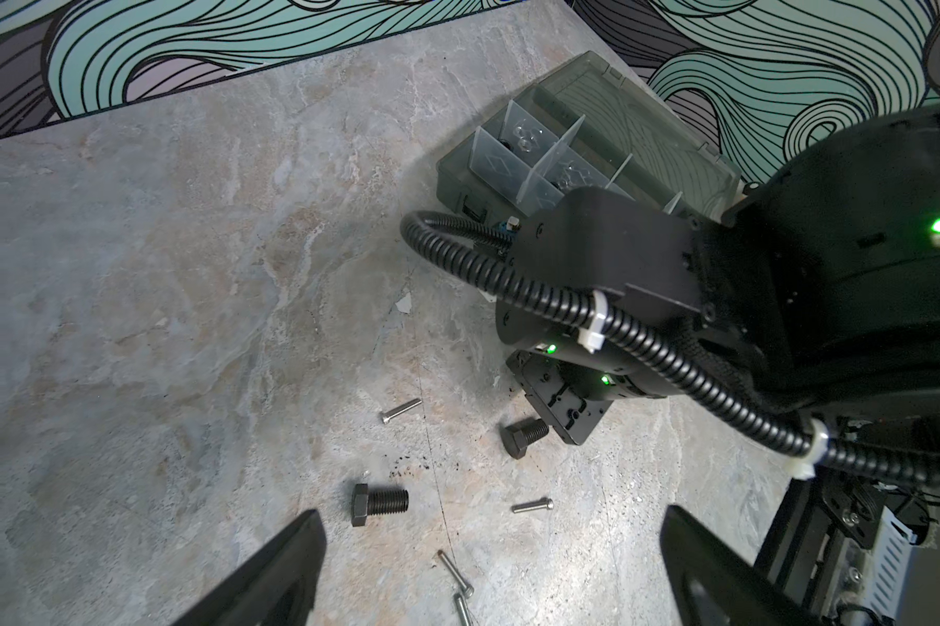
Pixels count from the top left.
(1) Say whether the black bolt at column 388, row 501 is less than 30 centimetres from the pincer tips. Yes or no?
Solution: Yes
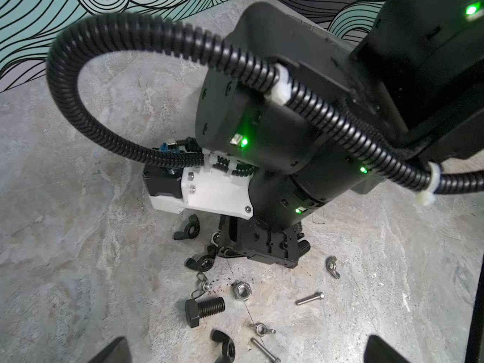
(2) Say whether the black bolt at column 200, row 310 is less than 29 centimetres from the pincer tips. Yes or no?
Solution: Yes
